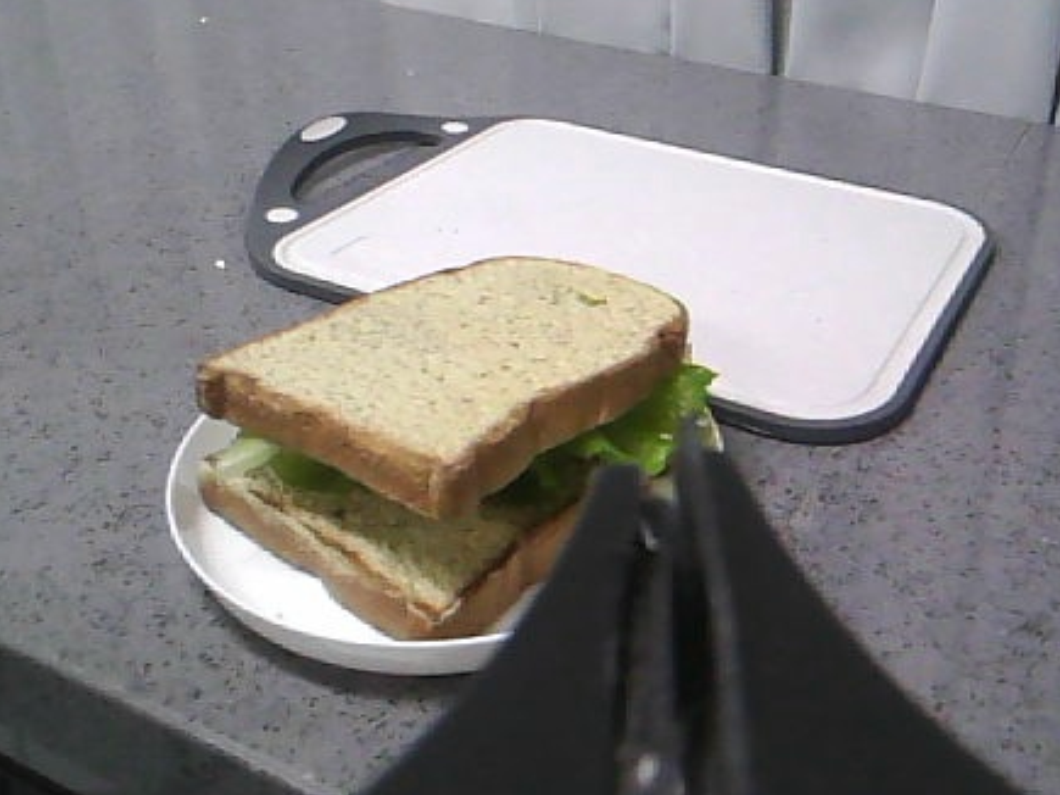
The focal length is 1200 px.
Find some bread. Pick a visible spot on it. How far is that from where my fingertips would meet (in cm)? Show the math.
Where the fingertips would meet: pixel (676, 552), depth ≈ 11.7 cm
Bread: pixel (427, 386), depth ≈ 36.4 cm
Ahead = object depth − fingertip depth = 36.4 − 11.7 = 24.7 cm
Right of the fingertips ≈ -6.9 cm
Down from the fingertips ≈ 1.8 cm
Distance = √(ahead² + right² + down²) = √(24.7² + (-6.9)² + 1.8²) = 25.7 cm
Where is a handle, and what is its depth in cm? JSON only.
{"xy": [281, 208], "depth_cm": 61.5}
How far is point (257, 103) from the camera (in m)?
0.775
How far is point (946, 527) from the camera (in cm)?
41.4
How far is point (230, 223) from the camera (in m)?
0.613
